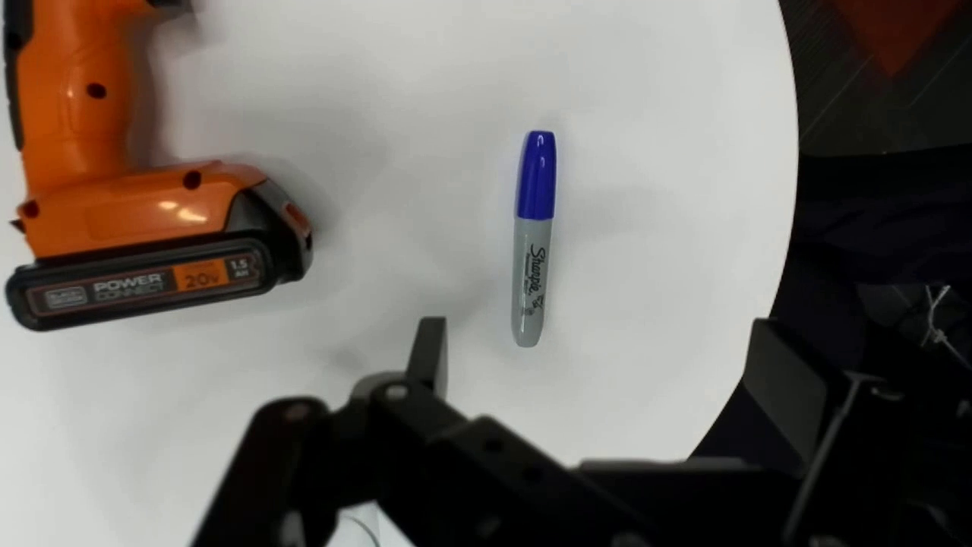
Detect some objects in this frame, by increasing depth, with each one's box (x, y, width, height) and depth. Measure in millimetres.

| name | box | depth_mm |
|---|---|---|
| orange cordless drill | [4, 0, 308, 330] | 231 |
| blue sharpie marker | [511, 131, 45, 216] | 313 |

